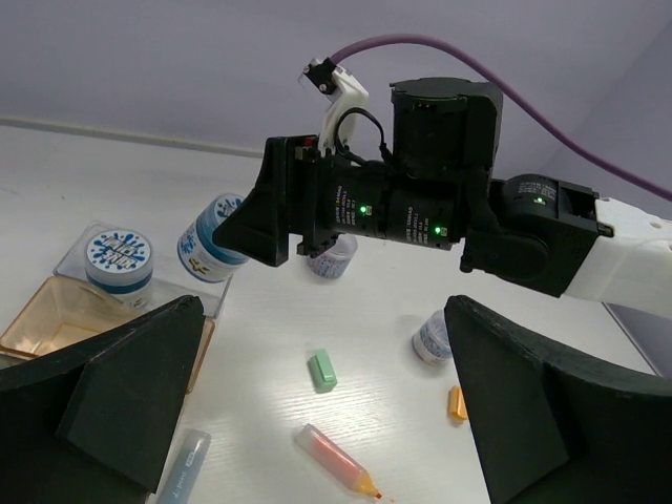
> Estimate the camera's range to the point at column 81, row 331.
0.408 meters
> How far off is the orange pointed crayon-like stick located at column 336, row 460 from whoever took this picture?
0.414 meters
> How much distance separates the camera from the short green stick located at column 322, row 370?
0.467 meters
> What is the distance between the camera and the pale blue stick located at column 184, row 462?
0.372 meters
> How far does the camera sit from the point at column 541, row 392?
0.080 meters
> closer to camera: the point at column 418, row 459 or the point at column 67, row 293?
the point at column 67, row 293
